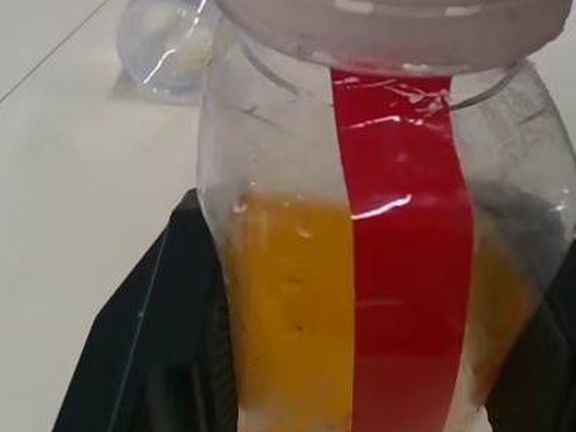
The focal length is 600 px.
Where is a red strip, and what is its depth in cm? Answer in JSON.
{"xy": [410, 204], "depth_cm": 5.5}
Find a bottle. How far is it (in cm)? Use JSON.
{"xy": [390, 182], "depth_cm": 5.6}
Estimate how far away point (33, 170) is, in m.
0.275
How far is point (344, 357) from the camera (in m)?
0.062
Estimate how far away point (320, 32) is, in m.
0.057
